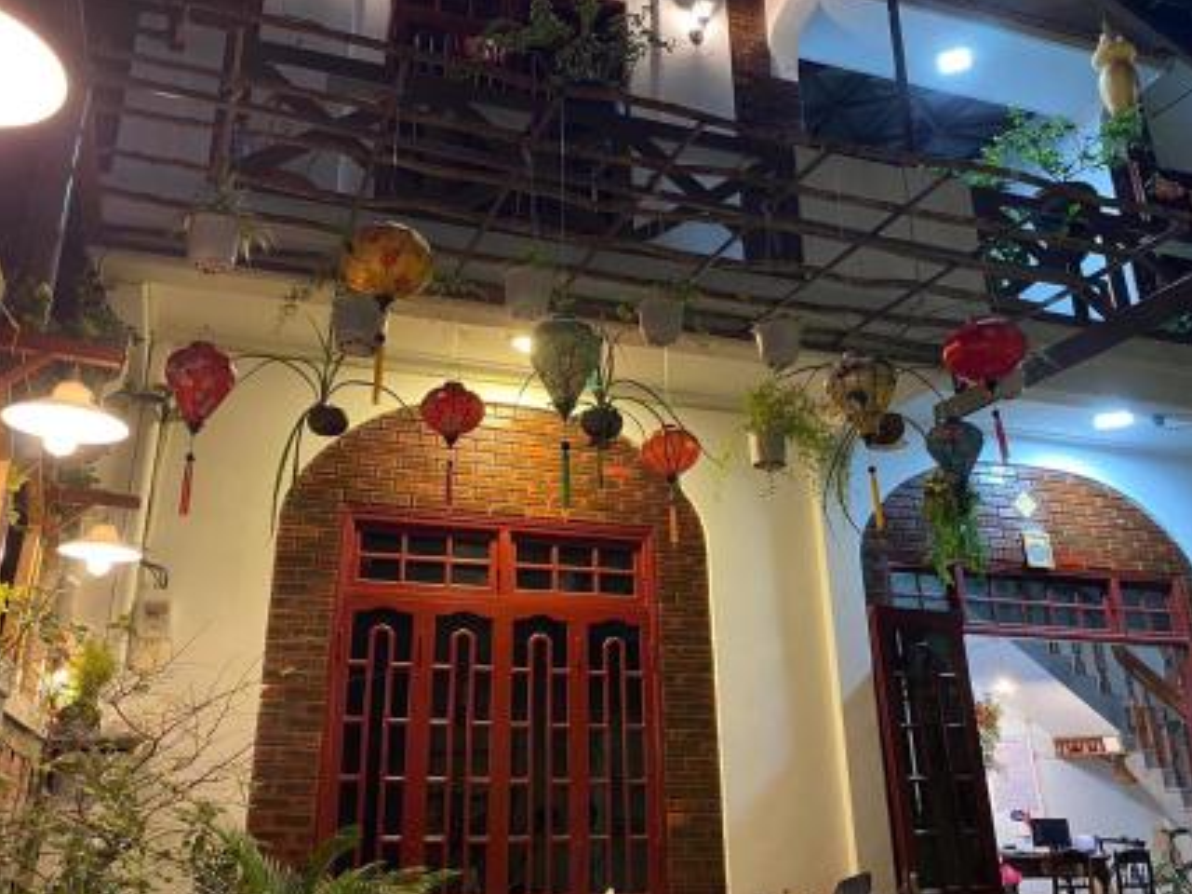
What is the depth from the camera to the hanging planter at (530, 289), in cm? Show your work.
Opposite edges: (530, 264), (530, 321)
Actual size parallel to the image plane ≈ 28.5 cm
Size in pixels = 321 - 264 = 57 px
Focal length ≈ 1060 px
Depth = focal length · actual size / size in pixels = 1060 · 28.5 / 57 = 530.0 cm
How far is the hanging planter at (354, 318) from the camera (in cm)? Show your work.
Opposite edges: (356, 293), (356, 357)
Actual size parallel to the image plane ≈ 29.2 cm
Size in pixels = 357 - 293 = 64 px
Depth = focal length · actual size / size in pixels = 1060 · 29.2 / 64 = 483.6 cm
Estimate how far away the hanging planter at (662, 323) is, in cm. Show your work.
Opposite edges: (660, 293), (660, 347)
Actual size parallel to the image plane ≈ 29.1 cm
Size in pixels = 347 - 293 = 54 px
Depth = focal length · actual size / size in pixels = 1060 · 29.1 / 54 = 571.2 cm
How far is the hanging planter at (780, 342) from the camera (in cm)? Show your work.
Opposite edges: (778, 313), (778, 372)
Actual size parallel to the image plane ≈ 32.1 cm
Size in pixels = 372 - 313 = 59 px
Depth = focal length · actual size / size in pixels = 1060 · 32.1 / 59 = 576.7 cm
